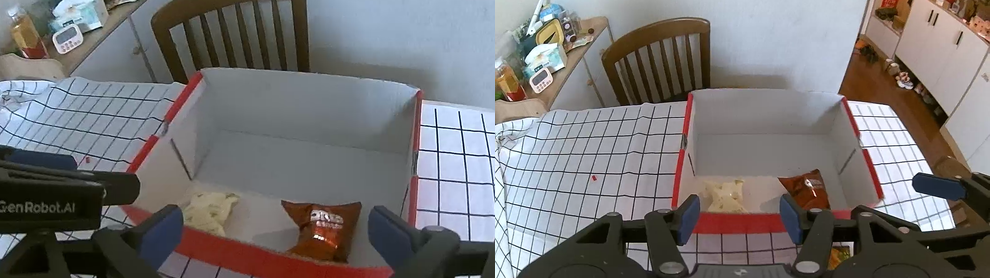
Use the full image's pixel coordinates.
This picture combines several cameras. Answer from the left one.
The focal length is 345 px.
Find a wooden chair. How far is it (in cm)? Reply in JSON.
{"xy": [237, 23], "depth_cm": 101.2}
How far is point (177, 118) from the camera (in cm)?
39.8
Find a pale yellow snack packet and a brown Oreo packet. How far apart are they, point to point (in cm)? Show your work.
Pale yellow snack packet: at (210, 209), depth ≈ 36.4 cm
Brown Oreo packet: at (321, 224), depth ≈ 32.0 cm
Difference in the image plane ≈ 11.4 cm
Depth difference = 36.4 − 32.0 = 4.4 cm
Distance = √(difference in the image plane² + depth difference²) = √(11.4² + 4.4²) = 12.2 cm
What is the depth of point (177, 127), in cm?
39.7
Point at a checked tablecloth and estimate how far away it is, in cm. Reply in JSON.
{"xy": [491, 166], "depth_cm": 39.2}
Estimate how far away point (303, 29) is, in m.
1.012
